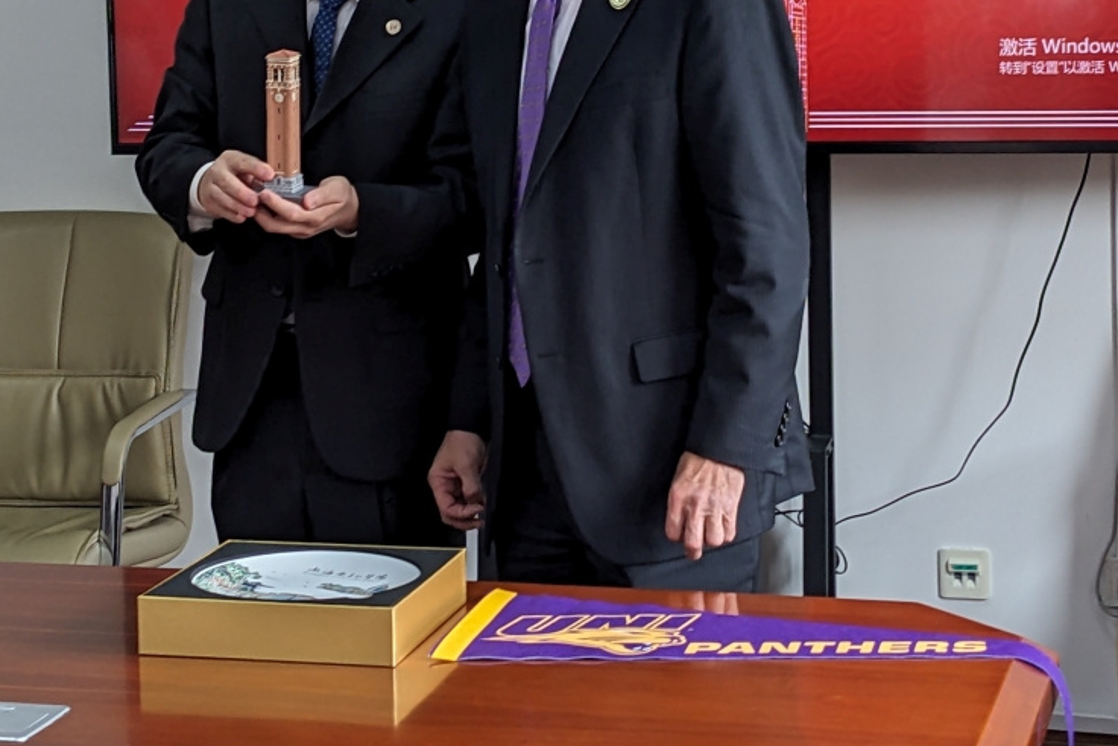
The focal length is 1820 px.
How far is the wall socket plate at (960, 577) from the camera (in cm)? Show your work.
Endpoints: (937, 576), (991, 576)
Real size ≈ 10.4 cm
Apparent size = 991 − 937 = 54 px
Distance from the camera = focal length × real size / apparent size = 1820 × 10.4 / 54 = 350.5 cm
